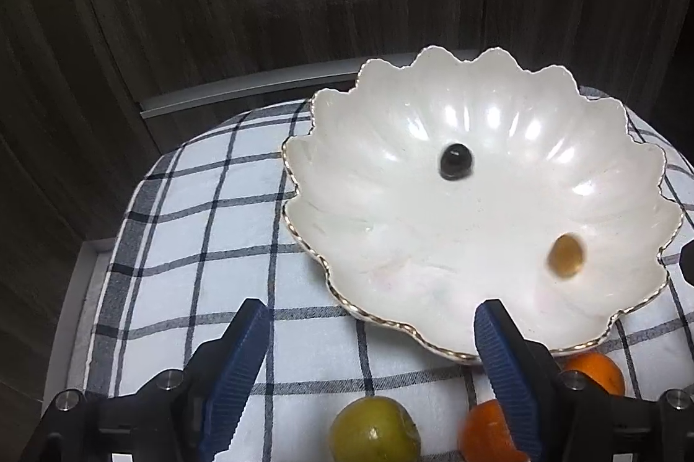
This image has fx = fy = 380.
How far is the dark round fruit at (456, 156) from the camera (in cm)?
30.8
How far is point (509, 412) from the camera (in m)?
0.080
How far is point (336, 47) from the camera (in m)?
0.537
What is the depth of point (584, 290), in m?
0.230
